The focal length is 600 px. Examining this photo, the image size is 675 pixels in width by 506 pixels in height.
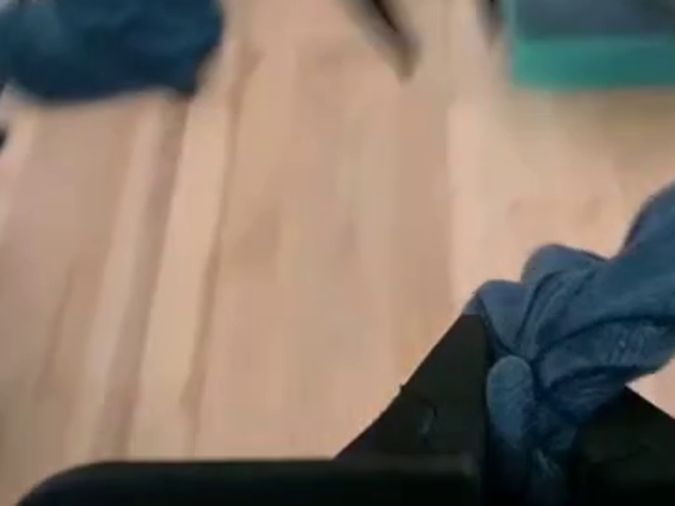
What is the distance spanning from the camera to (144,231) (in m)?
0.525

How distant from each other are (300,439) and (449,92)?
12.50 inches

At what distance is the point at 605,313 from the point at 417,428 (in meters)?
0.031

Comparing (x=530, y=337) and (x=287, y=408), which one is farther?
(x=287, y=408)

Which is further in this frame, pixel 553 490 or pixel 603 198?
pixel 603 198

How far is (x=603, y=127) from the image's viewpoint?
0.486 metres

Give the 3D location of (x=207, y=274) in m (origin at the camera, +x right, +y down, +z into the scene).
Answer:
(-0.100, 0.017, 0.499)

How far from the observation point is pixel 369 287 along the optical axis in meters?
0.469

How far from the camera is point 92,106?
1.934 feet

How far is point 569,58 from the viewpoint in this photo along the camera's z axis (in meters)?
0.464

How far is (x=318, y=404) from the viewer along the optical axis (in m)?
0.441

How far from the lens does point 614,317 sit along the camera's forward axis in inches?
2.96

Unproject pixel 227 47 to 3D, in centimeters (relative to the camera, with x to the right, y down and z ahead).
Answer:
(-10.2, -19.7, 59.1)

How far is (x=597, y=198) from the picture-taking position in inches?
18.17

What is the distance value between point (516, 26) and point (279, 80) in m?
0.220

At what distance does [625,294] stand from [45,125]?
60.7cm

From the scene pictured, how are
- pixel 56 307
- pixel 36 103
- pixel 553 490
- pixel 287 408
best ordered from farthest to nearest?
pixel 36 103 → pixel 56 307 → pixel 287 408 → pixel 553 490

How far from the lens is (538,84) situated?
0.503 m

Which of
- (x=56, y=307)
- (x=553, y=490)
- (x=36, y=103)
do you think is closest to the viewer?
(x=553, y=490)

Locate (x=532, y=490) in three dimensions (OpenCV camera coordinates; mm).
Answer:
(25, 30, 73)

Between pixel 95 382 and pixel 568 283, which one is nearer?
pixel 568 283

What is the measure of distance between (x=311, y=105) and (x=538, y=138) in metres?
0.205

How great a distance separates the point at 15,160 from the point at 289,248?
0.270 m
